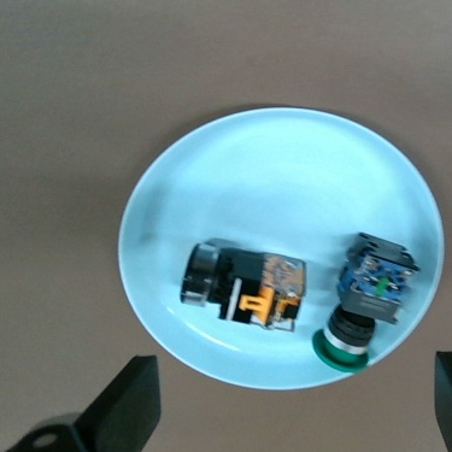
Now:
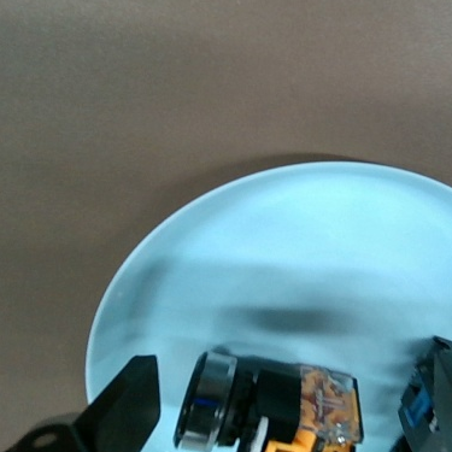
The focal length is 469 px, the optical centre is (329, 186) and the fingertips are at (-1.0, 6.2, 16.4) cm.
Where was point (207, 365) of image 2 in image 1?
[199, 251]
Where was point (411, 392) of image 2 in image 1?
[343, 271]
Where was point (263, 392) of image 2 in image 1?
[237, 265]
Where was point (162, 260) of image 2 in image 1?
[165, 181]
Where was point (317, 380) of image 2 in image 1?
[277, 262]
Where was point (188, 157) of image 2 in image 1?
[179, 108]
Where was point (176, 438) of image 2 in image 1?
[181, 295]
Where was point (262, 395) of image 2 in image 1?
[236, 267]
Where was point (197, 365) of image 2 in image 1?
[192, 252]
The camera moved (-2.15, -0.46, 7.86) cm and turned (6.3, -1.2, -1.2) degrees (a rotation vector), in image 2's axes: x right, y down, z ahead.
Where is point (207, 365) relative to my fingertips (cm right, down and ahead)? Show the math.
Match in image 1: (199, 251)
Lens distortion: small
Corrected for the turn = (199, 251) rotated by (-6.3, 1.2, 1.2) degrees = (205, 301)
Parallax in y = 301 - 365 = -64 px
Pixels from centre = 301 - 186 = 115 px
Depth = (focal length * move down - pixels from centre * move ahead) / parallax = (469 * (-0.46) - 115 * 7.86) / (-64) = (-215.74 - 903.9) / (-64) = -1119.64 / (-64) = 17.5 cm
Right of the camera = (x - centre x) * depth / focal length = (207 - 329) * 17.5 / 469 = -4.6 cm
Down from the camera = (y - centre y) * depth / focal length = (365 - 186) * 17.5 / 469 = 6.7 cm
Offset = (right, down, depth) - fingertips = (-4.6, 6.7, 17.5) - (-1.0, 6.2, 16.4) = (-3.6, 0.5, 1.1) cm
Between the fingers? maybe
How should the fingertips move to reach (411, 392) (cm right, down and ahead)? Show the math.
Match in image 1: (343, 271)
Lens distortion: small
Corrected for the turn = (343, 271) rotated by (-6.3, 1.2, 1.2) degrees = (351, 326)
Parallax in y = 326 - 392 = -66 px
Pixels from centre = 326 - 186 = 140 px
Depth = (focal length * move down - pixels from centre * move ahead) / parallax = (469 * (-0.46) - 140 * 7.86) / (-66) = (-215.74 - 1100.4) / (-66) = -1316.14 / (-66) = 19.9 cm
Right of the camera = (x - centre x) * depth / focal length = (411 - 329) * 19.9 / 469 = 3.5 cm
Down from the camera = (y - centre y) * depth / focal length = (392 - 186) * 19.9 / 469 = 8.7 cm
Offset = (right, down, depth) - fingertips = (3.5, 8.7, 19.9) - (-1.0, 6.2, 16.4) = (4.5, 2.5, 3.5) cm
Between the fingers? no
